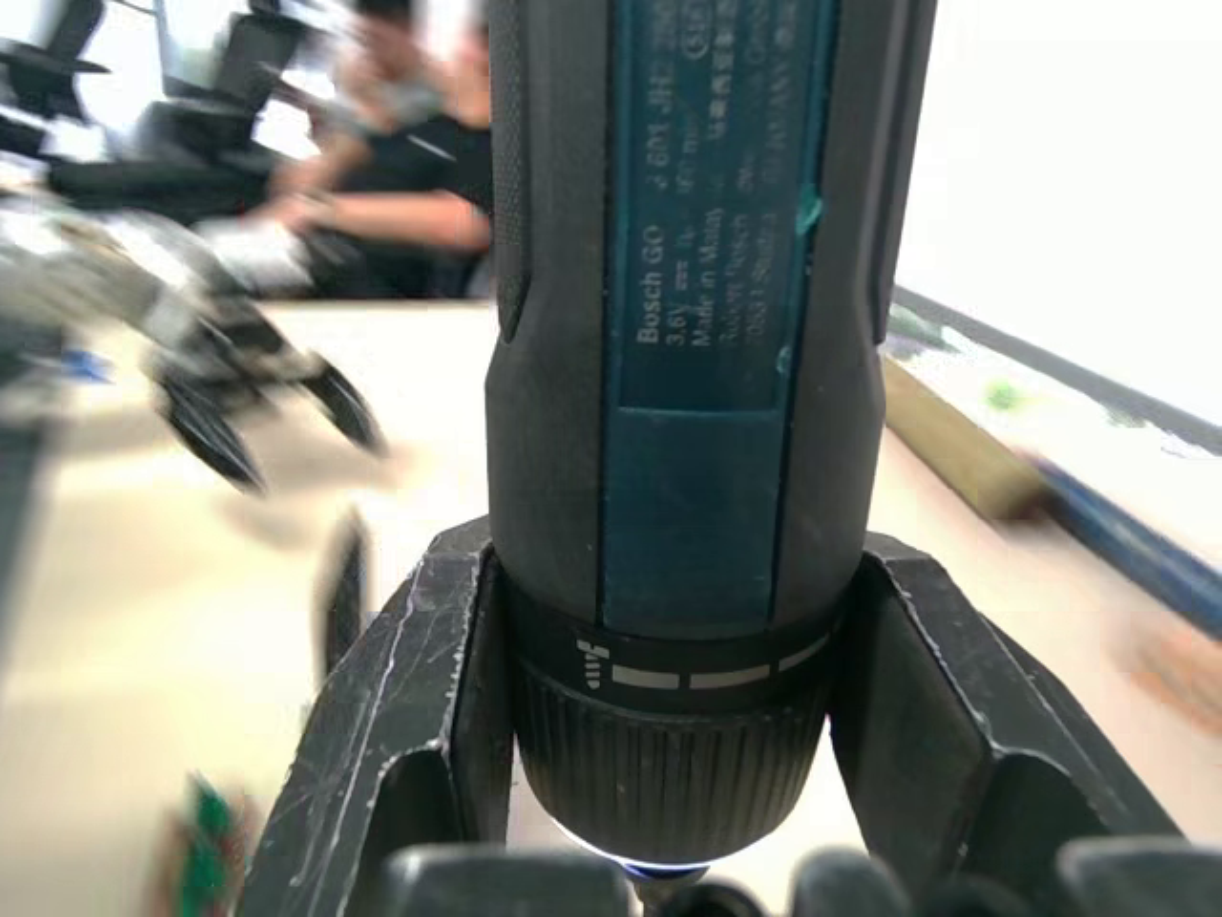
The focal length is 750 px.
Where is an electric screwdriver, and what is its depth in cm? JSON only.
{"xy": [707, 153], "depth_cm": 5.5}
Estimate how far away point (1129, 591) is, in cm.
43.3
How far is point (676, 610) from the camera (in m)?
0.065
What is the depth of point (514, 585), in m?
0.073
